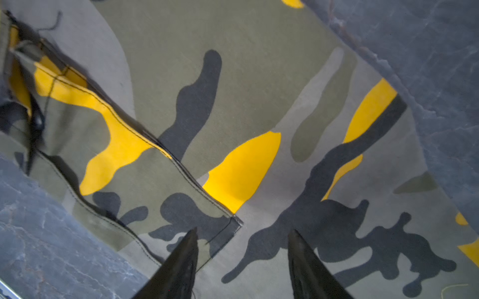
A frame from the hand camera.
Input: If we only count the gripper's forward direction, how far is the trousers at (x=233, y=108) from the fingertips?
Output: 0.06 m
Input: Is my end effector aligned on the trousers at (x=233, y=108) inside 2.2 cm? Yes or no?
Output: no
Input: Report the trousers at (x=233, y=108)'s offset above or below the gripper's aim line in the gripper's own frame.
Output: up: 0.05 m
